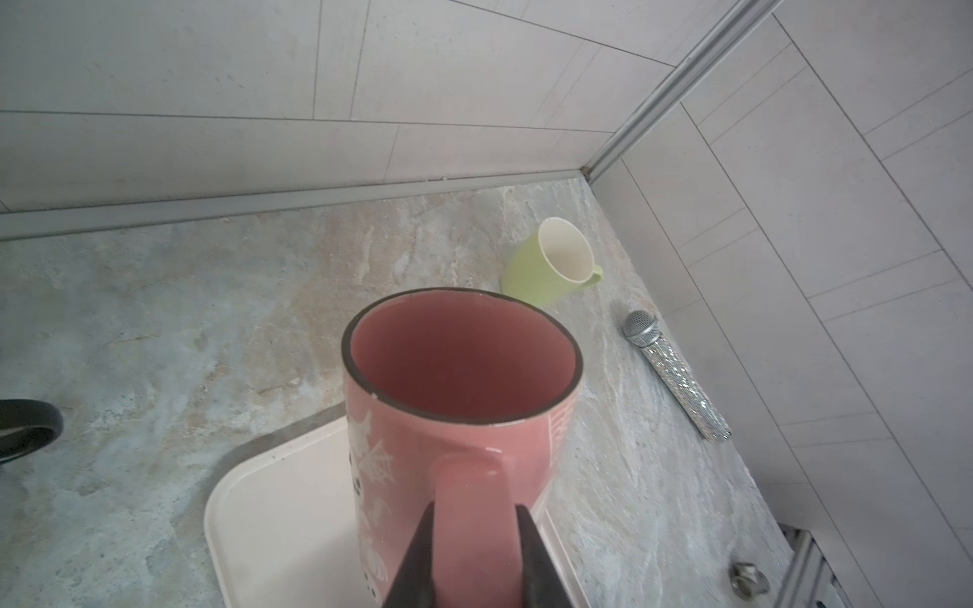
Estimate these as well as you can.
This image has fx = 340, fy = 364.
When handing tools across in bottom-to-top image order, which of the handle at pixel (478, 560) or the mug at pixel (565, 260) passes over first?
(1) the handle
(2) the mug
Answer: (1) the handle
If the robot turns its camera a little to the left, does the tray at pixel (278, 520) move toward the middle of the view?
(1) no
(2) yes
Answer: (2) yes
